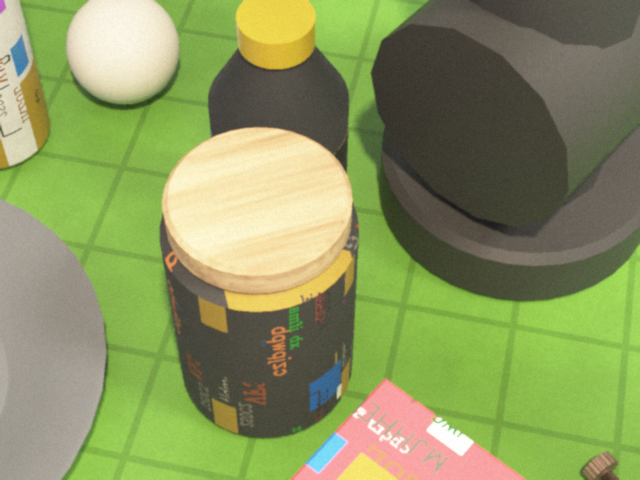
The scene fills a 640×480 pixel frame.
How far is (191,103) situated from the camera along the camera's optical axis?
2.067ft

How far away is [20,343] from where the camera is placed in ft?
1.75

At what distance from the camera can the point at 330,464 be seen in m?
0.29

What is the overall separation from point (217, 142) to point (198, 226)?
0.130 feet

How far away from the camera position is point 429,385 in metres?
0.53

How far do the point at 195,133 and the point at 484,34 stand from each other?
204mm

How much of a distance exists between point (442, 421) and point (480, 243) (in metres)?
0.25

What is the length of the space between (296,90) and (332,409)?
0.14 m

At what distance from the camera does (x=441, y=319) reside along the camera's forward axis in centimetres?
55.1

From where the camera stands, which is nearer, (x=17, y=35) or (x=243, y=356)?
(x=243, y=356)

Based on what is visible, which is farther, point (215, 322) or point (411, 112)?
point (411, 112)

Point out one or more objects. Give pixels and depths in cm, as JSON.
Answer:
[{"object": "ball", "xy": [122, 49], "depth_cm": 58.6}]

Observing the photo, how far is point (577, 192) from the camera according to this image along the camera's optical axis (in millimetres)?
544

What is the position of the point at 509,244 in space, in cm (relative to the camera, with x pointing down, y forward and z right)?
(0.2, 53.3, 8.3)

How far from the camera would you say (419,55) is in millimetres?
486

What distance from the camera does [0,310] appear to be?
54.5 centimetres

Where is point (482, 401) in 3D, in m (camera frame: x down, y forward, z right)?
(0.070, 0.525, 0.070)

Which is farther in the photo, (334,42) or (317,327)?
(334,42)
